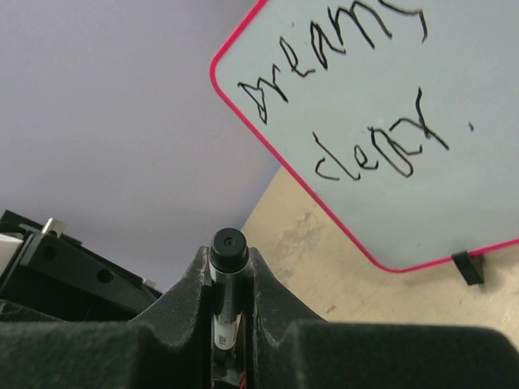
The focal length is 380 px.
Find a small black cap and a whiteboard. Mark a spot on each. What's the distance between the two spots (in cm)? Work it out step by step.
Small black cap: at (228, 255), depth ≈ 9.7 cm
Whiteboard: at (415, 100), depth ≈ 27.1 cm
Gap in the image plane ≈ 16.1 cm
Depth gap = 27.1 - 9.7 = 17.4 cm
Total distance = √(gap in the image plane² + depth gap²) = √(16.1² + 17.4²) = 23.7 cm
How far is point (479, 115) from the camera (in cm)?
25.7
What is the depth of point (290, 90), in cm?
31.4
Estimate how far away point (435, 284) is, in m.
0.37
